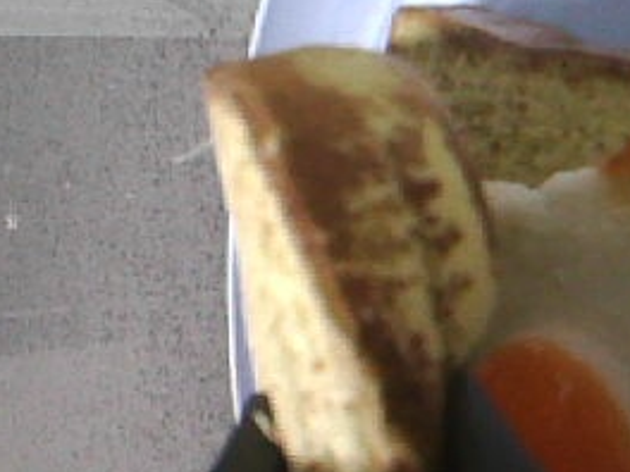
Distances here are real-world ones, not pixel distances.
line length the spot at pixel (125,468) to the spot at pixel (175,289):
10.0 centimeters
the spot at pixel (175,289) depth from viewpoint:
41.2 centimeters
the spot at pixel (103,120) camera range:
48.3 centimeters
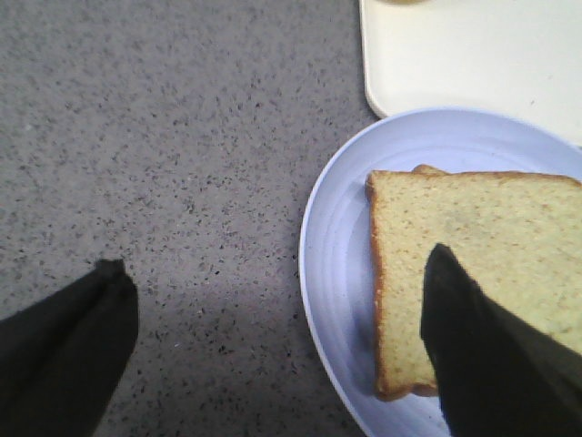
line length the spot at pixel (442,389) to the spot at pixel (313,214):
14.7 centimeters
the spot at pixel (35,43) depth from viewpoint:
30.2 centimeters
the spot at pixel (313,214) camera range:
23.9 centimeters
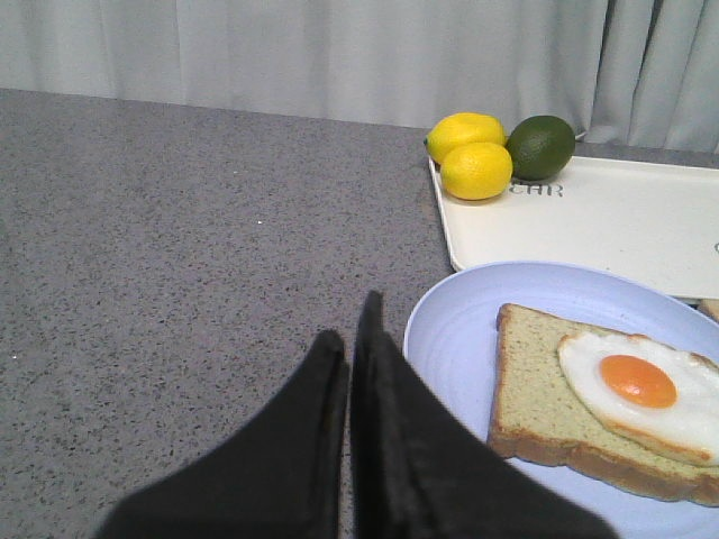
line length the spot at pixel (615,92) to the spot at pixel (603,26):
8.8 centimeters
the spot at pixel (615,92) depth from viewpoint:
69.8 centimeters
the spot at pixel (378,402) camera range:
9.1 centimeters
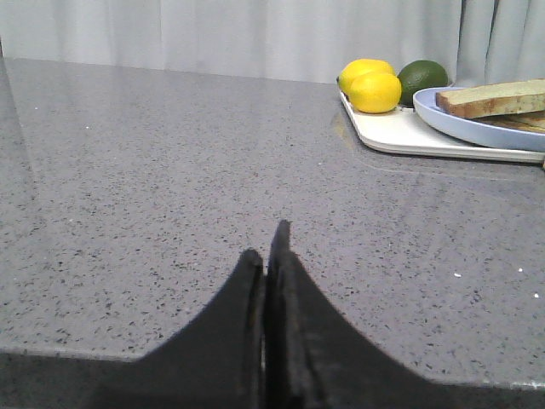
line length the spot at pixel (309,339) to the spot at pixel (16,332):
17.9 centimeters
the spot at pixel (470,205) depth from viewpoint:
34.5 centimeters
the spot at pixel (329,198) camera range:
34.1 centimeters
